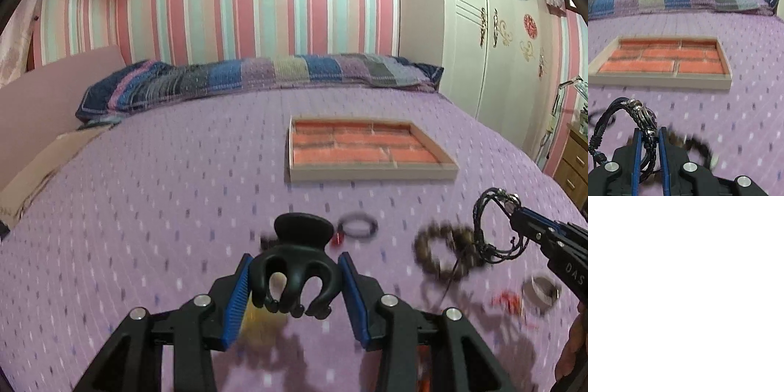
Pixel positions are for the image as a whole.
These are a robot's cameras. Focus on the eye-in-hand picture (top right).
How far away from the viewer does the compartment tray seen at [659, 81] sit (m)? 0.351 metres
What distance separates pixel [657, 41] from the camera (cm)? 54.0 centimetres
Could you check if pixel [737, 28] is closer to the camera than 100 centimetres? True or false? true
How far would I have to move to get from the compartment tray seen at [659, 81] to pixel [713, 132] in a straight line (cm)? 15.2 centimetres
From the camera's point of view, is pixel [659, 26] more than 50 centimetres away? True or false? true
